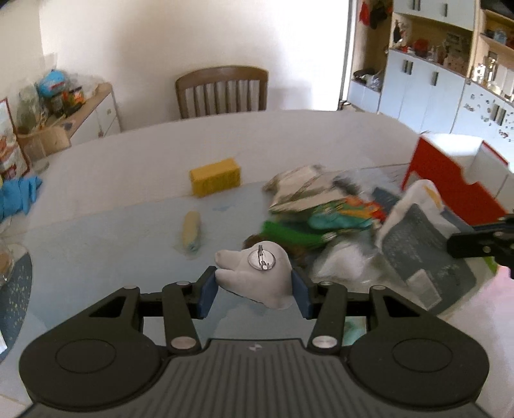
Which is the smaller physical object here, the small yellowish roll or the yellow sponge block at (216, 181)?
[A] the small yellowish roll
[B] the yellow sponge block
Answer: [A]
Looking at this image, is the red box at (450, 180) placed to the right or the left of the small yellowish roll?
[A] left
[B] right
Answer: [B]
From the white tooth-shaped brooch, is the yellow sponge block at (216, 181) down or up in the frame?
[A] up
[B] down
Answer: [A]
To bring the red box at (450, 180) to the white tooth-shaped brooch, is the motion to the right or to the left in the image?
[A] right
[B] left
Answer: [B]
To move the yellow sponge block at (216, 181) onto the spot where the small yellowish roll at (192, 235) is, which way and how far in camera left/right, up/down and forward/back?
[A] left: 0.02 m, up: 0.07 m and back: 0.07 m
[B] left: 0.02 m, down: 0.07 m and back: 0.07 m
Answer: [B]
